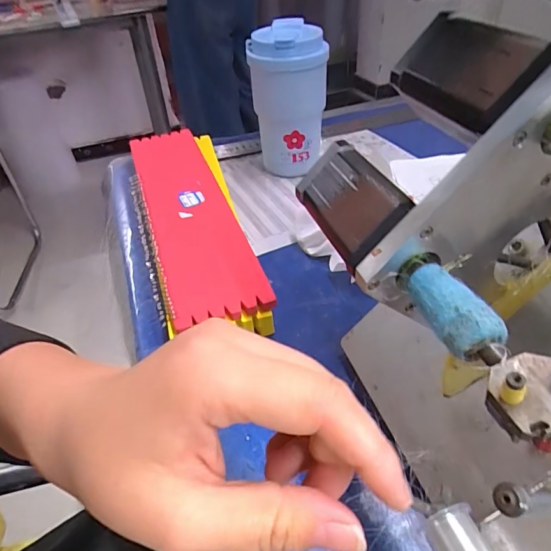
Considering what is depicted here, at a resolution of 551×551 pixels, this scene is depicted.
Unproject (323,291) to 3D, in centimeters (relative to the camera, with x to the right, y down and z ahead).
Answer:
(4.4, 1.4, 38.4)

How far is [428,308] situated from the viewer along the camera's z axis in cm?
17.0

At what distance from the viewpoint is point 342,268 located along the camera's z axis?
1.248ft

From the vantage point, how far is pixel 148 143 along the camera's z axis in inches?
20.53

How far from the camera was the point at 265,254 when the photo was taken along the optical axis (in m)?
0.42

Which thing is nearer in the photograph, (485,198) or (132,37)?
(485,198)

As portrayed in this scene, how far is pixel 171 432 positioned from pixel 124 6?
1378 millimetres

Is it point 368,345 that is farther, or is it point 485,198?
point 368,345

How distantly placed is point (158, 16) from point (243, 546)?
4.437 feet

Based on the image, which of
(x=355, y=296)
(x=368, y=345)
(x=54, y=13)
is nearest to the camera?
(x=368, y=345)

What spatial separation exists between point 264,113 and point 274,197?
0.09 metres

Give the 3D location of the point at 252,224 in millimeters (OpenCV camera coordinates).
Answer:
(-25, -54, 451)

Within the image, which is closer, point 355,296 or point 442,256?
point 442,256

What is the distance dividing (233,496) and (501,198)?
0.16 m

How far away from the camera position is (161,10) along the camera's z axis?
1.11 meters

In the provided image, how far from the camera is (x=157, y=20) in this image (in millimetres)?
1193

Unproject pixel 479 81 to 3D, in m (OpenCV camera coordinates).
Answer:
(0.085, -0.081, 0.175)

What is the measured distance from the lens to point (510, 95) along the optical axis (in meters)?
0.16

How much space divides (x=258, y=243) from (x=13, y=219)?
59.87 inches

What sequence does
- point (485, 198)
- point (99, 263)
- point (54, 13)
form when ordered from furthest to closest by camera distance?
point (99, 263)
point (54, 13)
point (485, 198)

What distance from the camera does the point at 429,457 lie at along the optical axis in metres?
0.24

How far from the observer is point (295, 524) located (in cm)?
13.2
